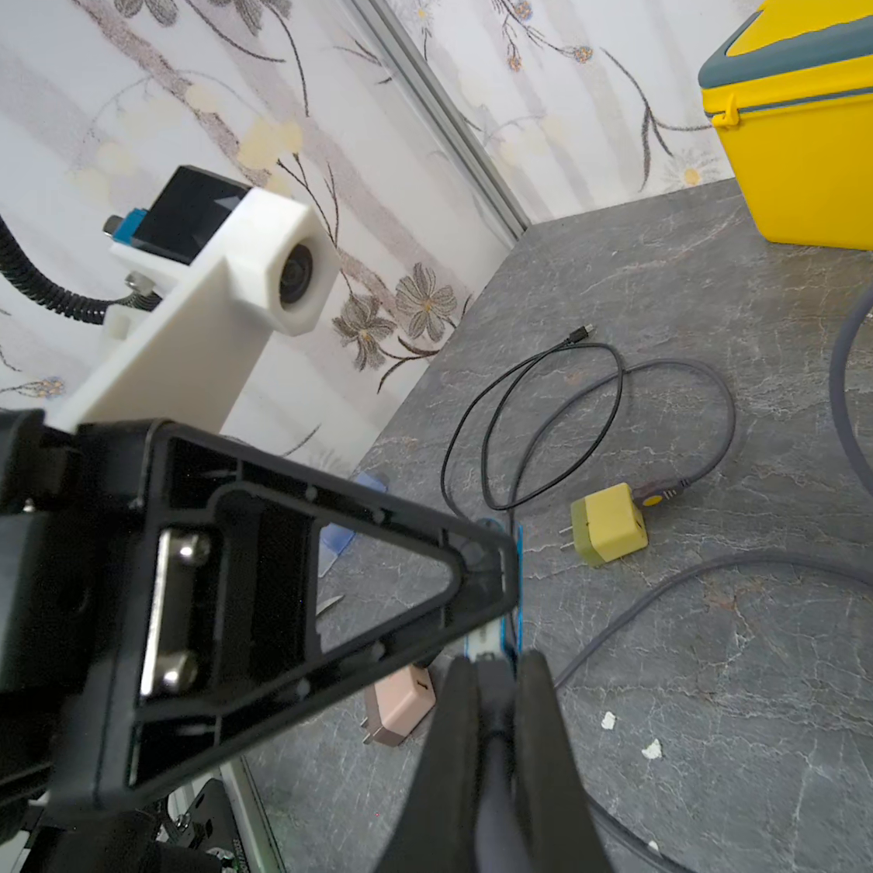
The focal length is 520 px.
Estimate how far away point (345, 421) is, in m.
0.742
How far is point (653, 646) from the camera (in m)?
0.307
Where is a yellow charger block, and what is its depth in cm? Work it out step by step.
Location: (606, 515)
Opposite edges: (574, 538), (639, 511)
Span in pixels = sqrt((639 - 574)**2 + (538 - 511)**2) = 70 px
Real span ~ 4.7 cm
Depth = focal length * real span / span in pixels = 520 * 4.7 / 70 = 34.9 cm
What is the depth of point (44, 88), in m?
0.521
